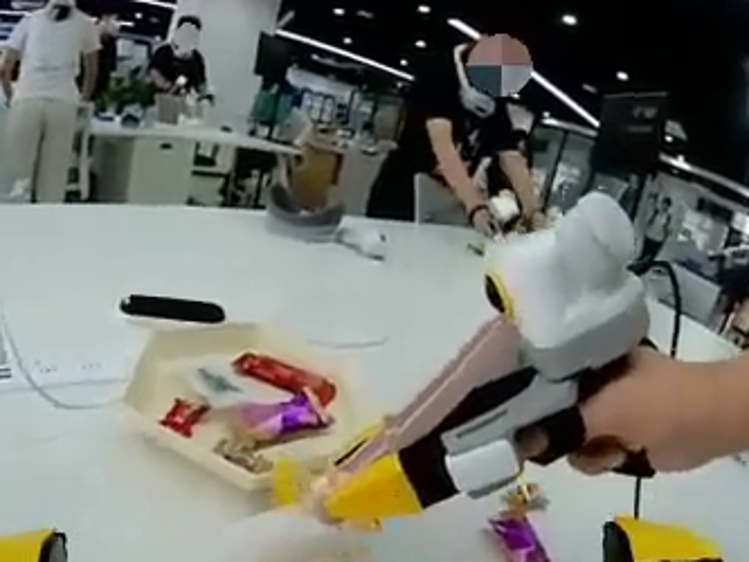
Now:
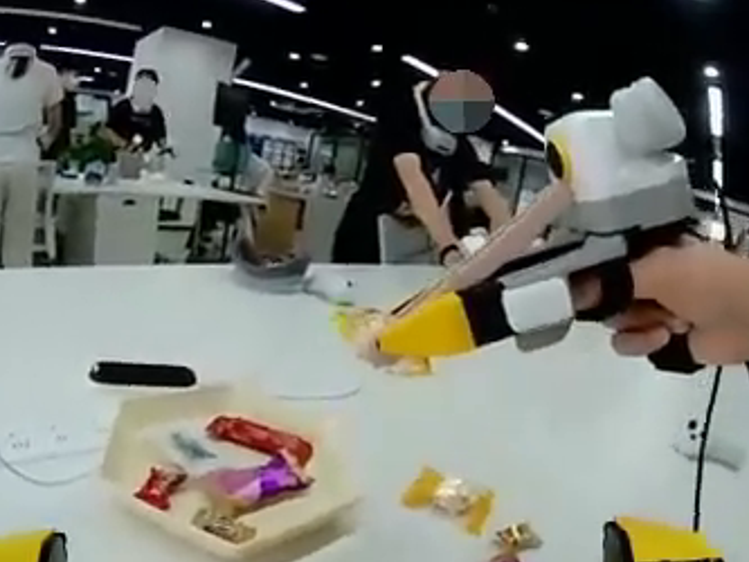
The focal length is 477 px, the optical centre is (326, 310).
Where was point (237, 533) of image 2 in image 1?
[256, 465]
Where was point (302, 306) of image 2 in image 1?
[333, 256]
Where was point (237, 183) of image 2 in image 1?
[275, 133]
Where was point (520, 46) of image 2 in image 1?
[568, 19]
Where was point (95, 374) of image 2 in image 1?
[125, 306]
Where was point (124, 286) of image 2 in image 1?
[156, 225]
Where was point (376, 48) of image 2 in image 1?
[423, 8]
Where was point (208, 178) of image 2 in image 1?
[245, 126]
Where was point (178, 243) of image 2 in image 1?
[212, 189]
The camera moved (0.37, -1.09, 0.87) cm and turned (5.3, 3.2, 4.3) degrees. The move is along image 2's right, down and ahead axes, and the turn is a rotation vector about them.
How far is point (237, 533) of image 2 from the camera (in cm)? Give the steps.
In image 1: (256, 465)
Lens distortion: too large to triangulate
Estimated depth ≈ 30.2 cm
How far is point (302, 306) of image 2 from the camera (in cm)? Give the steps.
In image 1: (333, 256)
Lens distortion: small
Without the rotation = (333, 256) rotated by (-5.3, -3.2, -4.3) degrees = (304, 301)
Parallax in y = 301 - 306 = -5 px, too small to triangulate
Estimated depth ≈ 89.1 cm
